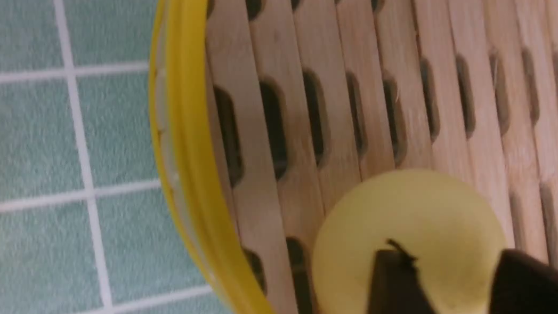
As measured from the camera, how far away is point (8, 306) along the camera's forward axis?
5.63 inches

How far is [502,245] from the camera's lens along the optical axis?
0.129 metres

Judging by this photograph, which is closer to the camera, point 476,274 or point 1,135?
point 476,274

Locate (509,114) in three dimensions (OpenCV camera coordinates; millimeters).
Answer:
(79, -14, 168)

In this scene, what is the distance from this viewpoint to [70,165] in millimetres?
149

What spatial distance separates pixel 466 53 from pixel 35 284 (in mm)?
156

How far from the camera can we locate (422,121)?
0.515 ft

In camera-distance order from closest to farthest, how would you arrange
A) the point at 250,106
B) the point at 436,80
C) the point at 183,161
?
the point at 183,161 < the point at 250,106 < the point at 436,80

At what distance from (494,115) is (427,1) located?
0.045 m

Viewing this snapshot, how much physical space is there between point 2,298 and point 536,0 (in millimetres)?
200

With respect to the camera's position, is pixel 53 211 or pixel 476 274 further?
pixel 53 211

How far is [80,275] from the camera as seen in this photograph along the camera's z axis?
150 millimetres

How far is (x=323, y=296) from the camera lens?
0.135 m

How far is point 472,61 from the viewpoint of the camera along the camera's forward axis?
6.44 inches

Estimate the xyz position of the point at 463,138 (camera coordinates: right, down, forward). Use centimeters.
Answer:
(6.1, -0.6, 16.2)

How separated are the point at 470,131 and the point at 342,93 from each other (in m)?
0.048

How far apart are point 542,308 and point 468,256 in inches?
1.05

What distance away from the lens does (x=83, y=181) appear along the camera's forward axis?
150 mm

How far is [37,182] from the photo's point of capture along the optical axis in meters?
0.146

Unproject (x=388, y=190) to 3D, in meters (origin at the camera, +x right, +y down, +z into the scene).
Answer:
(0.029, 0.009, 0.128)

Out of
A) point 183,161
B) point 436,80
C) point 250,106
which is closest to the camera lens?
point 183,161

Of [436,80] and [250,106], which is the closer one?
[250,106]

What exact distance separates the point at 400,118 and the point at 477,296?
0.192 feet
